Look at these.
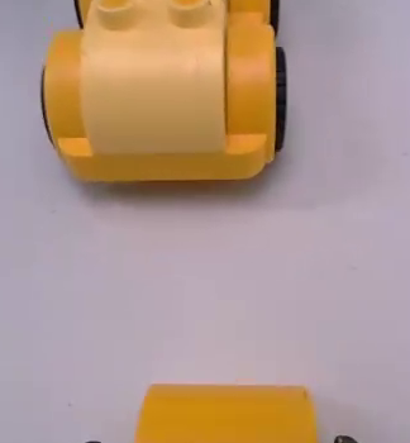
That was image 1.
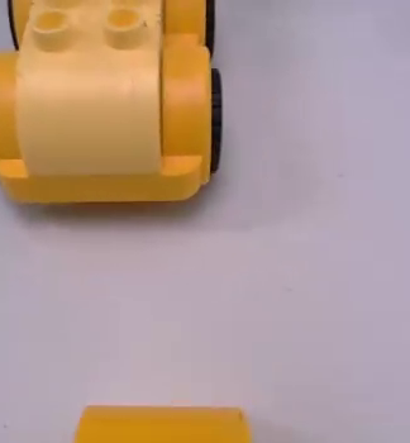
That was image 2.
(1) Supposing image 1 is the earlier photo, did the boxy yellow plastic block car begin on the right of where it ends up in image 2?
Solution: Yes
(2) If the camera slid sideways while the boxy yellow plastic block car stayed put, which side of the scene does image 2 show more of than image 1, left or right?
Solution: Right
